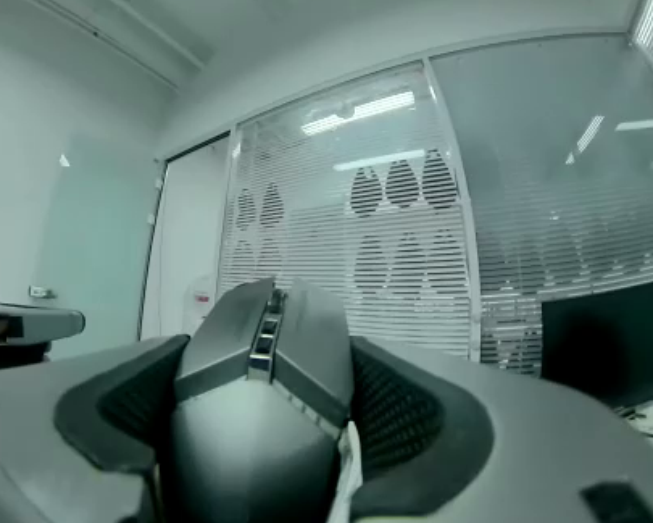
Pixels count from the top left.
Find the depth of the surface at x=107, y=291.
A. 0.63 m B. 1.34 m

B

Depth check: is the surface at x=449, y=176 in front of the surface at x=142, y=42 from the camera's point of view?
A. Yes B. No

A

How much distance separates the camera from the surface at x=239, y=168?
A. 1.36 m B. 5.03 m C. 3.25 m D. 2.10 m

A

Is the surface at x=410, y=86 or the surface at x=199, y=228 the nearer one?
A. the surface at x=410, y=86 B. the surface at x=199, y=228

A

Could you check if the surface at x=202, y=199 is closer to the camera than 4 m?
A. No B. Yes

B

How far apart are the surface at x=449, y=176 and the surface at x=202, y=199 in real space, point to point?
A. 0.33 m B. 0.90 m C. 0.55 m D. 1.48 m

D

